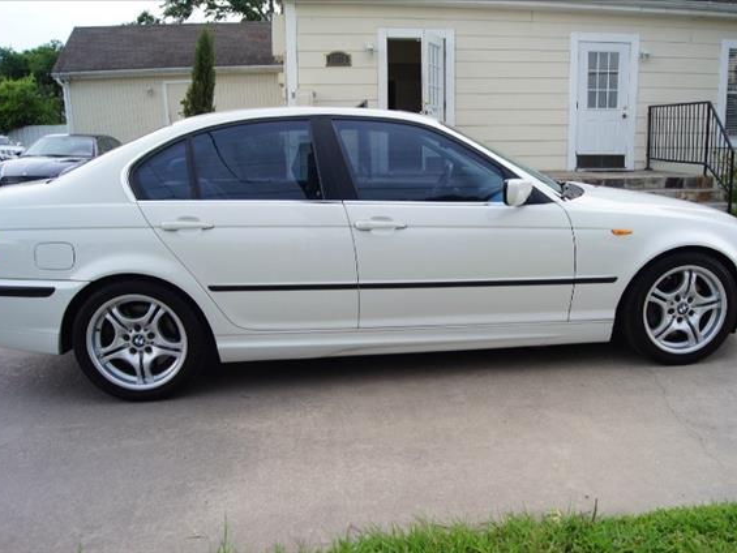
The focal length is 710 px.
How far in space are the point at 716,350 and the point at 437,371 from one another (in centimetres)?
181

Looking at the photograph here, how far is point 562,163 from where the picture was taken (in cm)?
1144

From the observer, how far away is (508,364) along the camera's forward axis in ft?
14.7

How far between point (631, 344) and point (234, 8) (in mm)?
40400

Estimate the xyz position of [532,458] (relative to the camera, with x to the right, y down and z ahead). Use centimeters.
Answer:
(75, 83, 323)

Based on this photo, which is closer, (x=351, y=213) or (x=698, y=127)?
(x=351, y=213)

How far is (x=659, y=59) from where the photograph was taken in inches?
451

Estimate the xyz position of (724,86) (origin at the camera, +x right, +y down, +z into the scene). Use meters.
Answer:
(5.95, -3.17, 11.89)

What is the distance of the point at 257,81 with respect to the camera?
22.8 m

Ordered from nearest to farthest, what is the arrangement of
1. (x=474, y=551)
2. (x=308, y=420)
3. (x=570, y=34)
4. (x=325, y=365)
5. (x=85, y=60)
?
1. (x=474, y=551)
2. (x=308, y=420)
3. (x=325, y=365)
4. (x=570, y=34)
5. (x=85, y=60)

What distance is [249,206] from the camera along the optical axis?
3.91 m

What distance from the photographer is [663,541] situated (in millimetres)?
2481

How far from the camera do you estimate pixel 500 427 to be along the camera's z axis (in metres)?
3.57

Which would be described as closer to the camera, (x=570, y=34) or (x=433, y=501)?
(x=433, y=501)

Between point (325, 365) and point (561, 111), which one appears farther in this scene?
point (561, 111)

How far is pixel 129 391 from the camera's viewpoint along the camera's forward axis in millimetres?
3985

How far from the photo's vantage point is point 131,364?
3983 millimetres

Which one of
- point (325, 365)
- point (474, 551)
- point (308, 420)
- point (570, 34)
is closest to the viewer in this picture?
point (474, 551)

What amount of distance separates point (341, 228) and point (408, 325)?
0.69 m

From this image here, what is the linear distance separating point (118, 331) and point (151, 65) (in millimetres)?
20405

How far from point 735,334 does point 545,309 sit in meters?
1.70

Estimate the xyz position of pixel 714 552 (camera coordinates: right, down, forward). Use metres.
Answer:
(1.17, 0.93, 2.41)

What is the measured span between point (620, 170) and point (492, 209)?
27.5 feet
